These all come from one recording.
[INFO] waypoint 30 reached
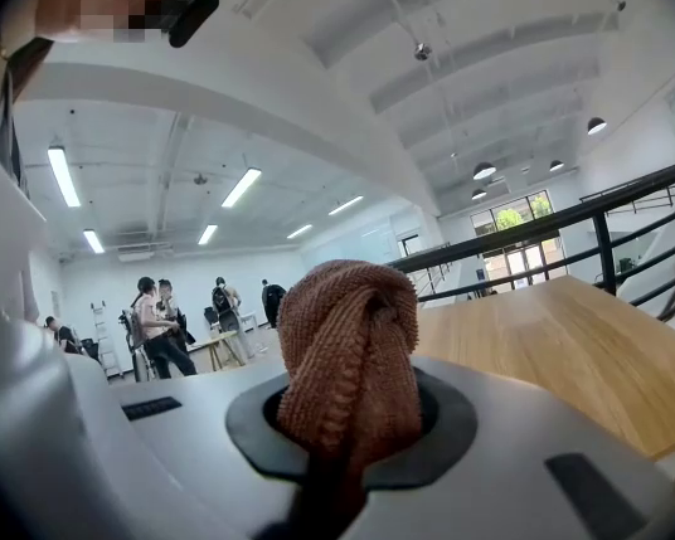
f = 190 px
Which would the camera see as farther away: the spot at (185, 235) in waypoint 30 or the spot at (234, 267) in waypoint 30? spot at (234, 267) in waypoint 30
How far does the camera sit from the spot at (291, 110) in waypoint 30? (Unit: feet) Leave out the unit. 3.8
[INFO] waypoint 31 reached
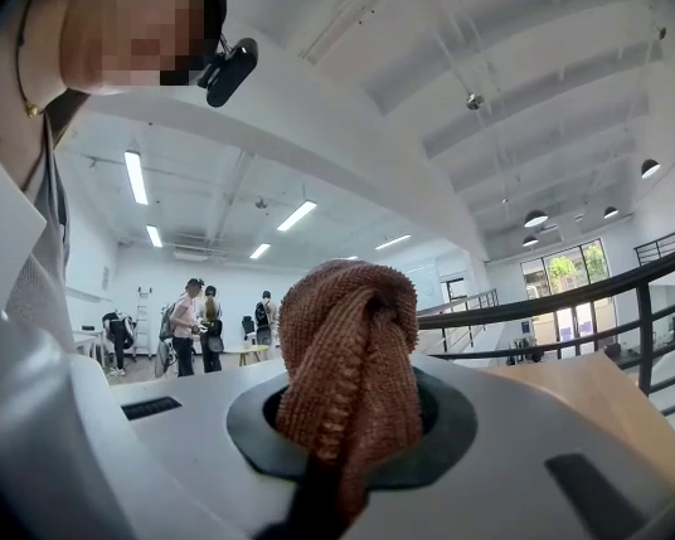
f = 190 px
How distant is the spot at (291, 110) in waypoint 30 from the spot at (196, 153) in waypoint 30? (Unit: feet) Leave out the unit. 9.4
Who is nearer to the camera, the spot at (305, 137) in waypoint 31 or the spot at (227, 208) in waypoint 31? spot at (305, 137) in waypoint 31
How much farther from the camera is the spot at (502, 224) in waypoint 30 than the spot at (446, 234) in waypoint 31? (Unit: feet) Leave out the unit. 8.6
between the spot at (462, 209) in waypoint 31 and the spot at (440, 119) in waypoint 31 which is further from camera spot at (462, 209) in waypoint 31
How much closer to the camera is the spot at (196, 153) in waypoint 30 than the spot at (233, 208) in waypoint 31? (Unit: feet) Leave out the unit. 5.5
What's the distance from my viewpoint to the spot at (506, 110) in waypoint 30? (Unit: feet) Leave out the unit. 8.2
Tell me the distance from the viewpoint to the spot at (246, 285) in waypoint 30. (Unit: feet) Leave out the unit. 22.8
